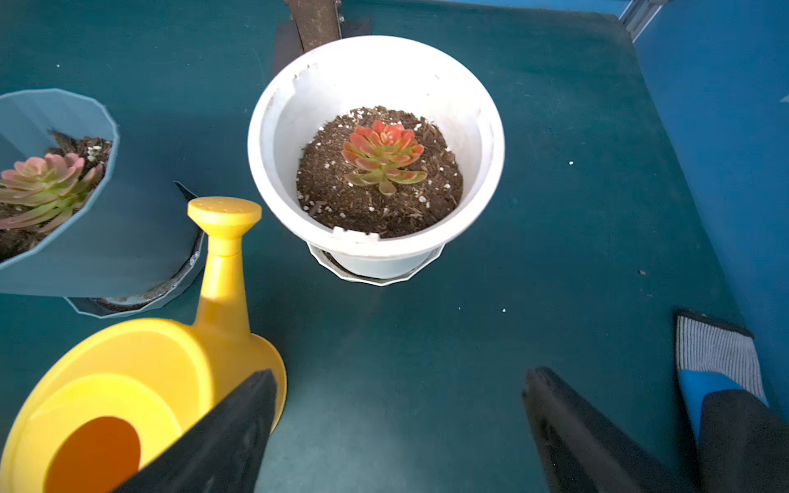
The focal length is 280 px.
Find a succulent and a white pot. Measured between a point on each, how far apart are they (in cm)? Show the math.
Succulent: at (382, 149), depth ≈ 21.5 cm
White pot: at (365, 70), depth ≈ 23.6 cm
Difference in the image plane ≈ 7.0 cm
Depth difference = 23.6 − 21.5 = 2.1 cm
Distance = √(difference in the image plane² + depth difference²) = √(7.0² + 2.1²) = 7.3 cm
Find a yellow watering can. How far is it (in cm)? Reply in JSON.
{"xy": [127, 391], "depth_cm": 13.8}
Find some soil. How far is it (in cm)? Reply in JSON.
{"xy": [351, 208], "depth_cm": 21.5}
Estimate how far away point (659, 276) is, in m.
0.321
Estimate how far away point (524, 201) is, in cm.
34.9
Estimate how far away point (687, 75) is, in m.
0.377
